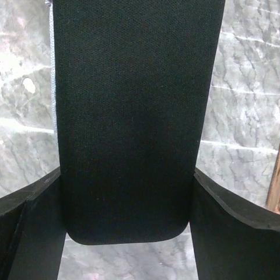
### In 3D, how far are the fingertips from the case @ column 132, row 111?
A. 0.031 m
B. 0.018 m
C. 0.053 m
C.

